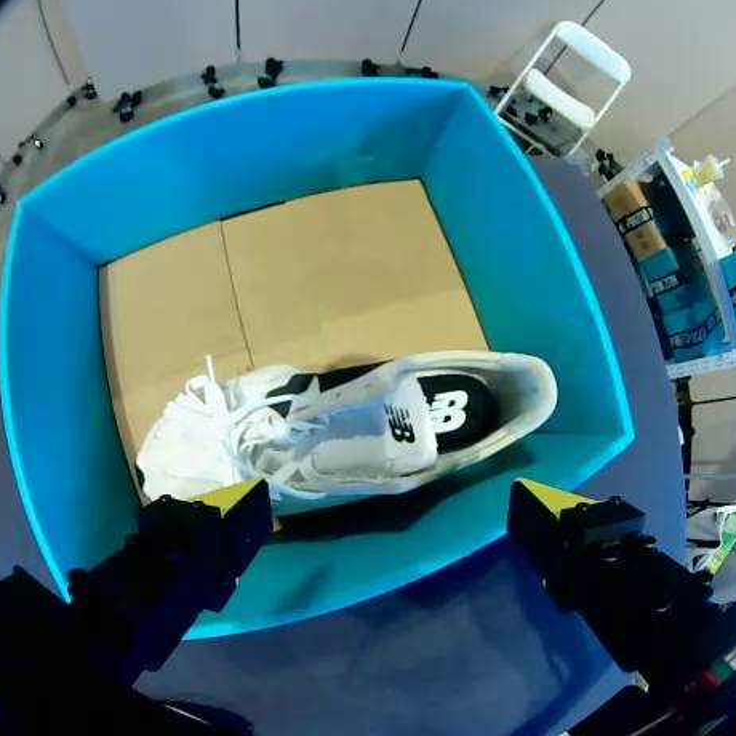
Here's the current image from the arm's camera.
The shoe vs the tongue: which is smaller in real life?
tongue
In terms of the image's left and right, which way does the box @ <226, 159> go to reach the black insole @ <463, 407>?
right
As seen in the frame, should the black insole be carried up or down to reach the box @ <226, 159>?
up
Relative to the shoe, is the box @ <226, 159> on the left or the right in the image?
left
Is the tongue to the right of the box @ <226, 159> or to the left of it, in the image?
right
The shoe won't move. To reach it, does the box @ <226, 159> go up or down in the image?
down
Picture-wise, is the tongue up or down from the box @ <226, 159>?
down
